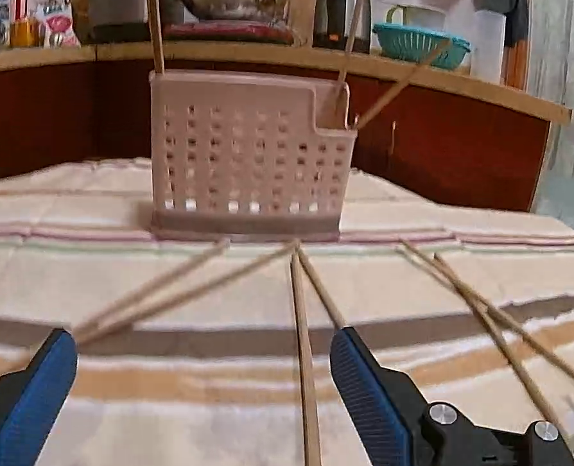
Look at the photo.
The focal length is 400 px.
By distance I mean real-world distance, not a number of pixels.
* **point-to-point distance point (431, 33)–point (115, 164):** 82.7 cm
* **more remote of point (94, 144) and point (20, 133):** Point (94, 144)
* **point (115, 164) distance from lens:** 57.1 cm
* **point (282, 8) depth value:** 102.9 cm
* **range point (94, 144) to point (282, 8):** 67.0 cm
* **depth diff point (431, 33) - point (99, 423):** 71.6 cm
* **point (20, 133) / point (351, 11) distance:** 81.5 cm
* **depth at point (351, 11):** 82.9 cm
